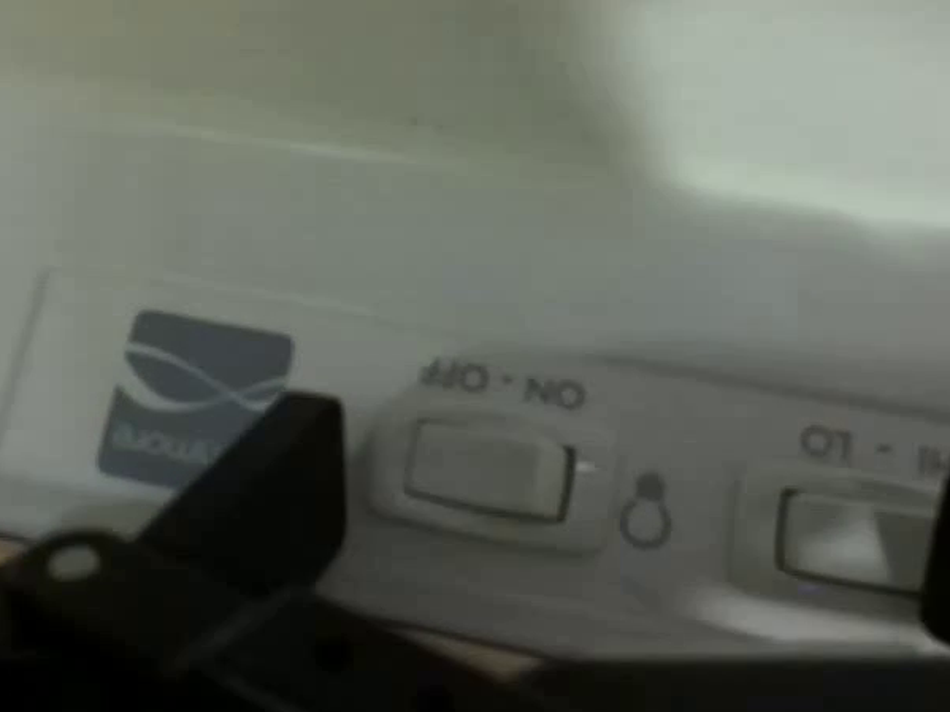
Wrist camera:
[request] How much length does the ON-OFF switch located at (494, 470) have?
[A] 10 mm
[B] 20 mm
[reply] [B] 20 mm
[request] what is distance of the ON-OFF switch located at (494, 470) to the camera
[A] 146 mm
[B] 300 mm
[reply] [A] 146 mm
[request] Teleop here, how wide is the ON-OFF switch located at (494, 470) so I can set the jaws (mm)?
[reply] 11 mm
